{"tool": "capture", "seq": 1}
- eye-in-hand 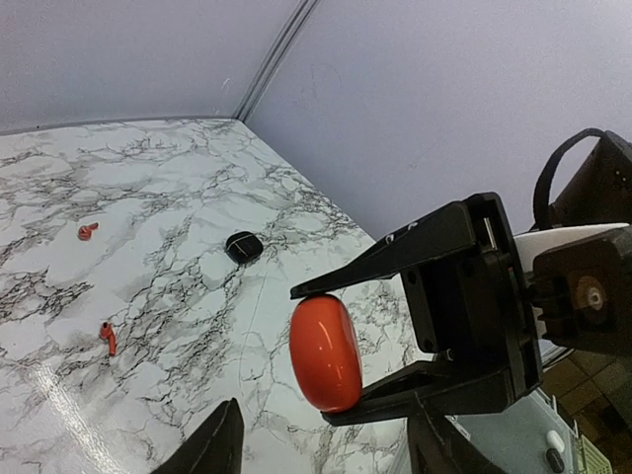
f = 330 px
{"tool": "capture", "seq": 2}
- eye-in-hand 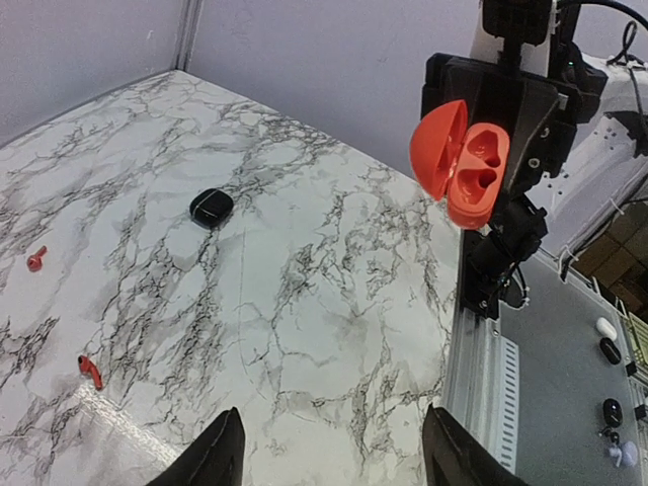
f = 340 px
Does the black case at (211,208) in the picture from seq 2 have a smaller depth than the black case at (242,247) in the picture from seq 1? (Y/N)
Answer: Y
